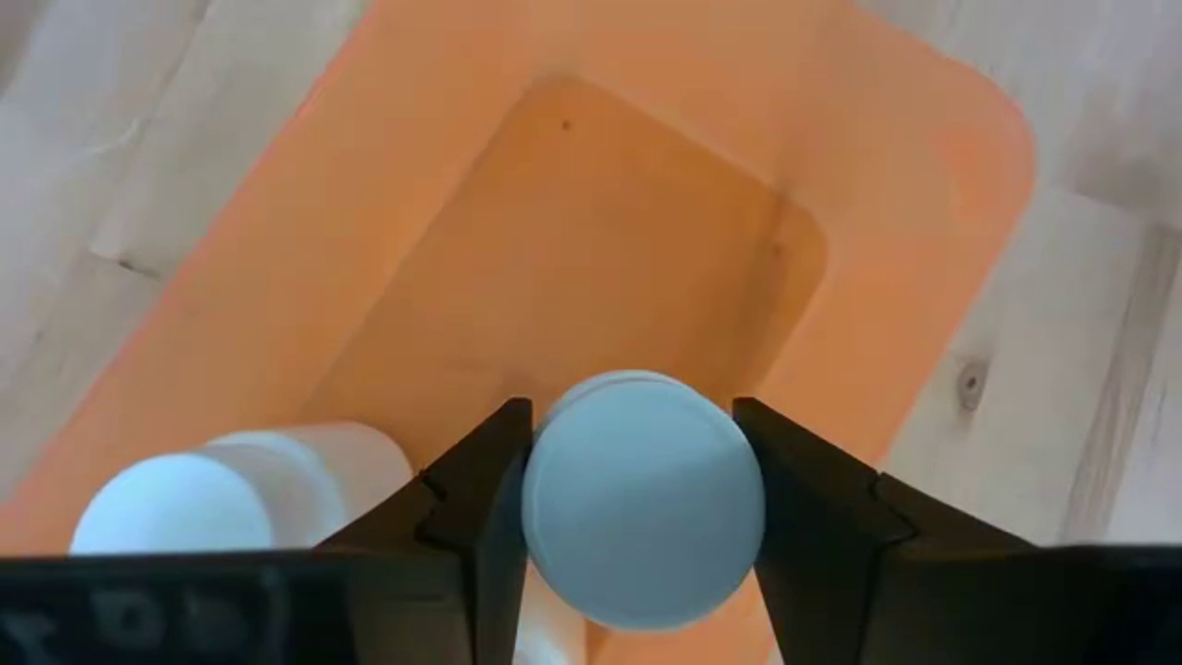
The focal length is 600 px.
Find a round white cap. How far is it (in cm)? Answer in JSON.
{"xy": [641, 501], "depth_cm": 8.9}
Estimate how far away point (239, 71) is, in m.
0.187
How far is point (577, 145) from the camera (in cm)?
18.4
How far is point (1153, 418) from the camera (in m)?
0.174
